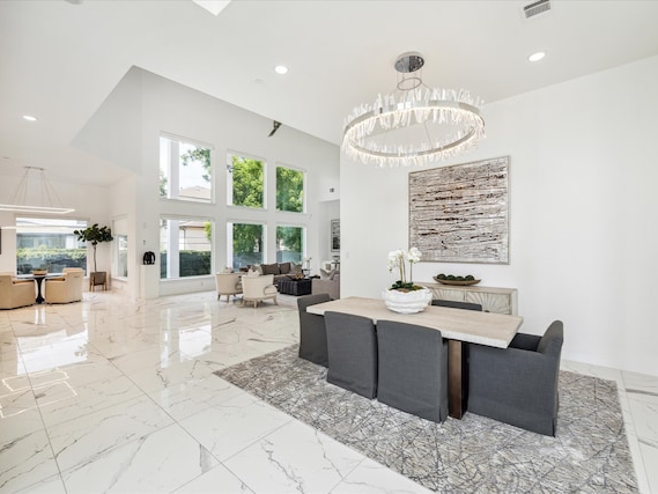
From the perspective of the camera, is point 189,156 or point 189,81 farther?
point 189,156

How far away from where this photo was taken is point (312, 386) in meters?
3.04

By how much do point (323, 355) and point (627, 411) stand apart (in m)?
2.74

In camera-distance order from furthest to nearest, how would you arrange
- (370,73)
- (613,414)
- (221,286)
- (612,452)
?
(221,286)
(370,73)
(613,414)
(612,452)

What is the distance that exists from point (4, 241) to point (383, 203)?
9.54 m

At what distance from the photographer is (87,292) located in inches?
363

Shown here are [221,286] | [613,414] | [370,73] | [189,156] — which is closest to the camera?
[613,414]

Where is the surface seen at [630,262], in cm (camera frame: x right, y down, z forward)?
(325, 16, 329)

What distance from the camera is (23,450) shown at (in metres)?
2.15

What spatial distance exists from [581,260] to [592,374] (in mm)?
1240

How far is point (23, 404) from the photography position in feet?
9.09

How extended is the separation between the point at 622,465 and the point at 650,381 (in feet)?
5.84

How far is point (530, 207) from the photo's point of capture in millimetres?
3883

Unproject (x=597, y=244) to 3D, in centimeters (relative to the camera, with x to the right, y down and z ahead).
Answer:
(304, -3, 347)

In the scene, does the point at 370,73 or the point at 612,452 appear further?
the point at 370,73

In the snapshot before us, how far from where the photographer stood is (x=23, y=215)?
26.6 feet

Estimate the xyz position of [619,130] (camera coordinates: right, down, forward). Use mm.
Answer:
(3170, -1277, 3345)

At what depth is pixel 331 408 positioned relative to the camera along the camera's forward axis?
2635 mm

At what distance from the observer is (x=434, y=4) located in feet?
8.20

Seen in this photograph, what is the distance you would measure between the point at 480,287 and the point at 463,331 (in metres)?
2.00

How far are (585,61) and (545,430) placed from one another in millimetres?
3653

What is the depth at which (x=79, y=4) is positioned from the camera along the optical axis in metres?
2.52

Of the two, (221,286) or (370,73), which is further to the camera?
(221,286)
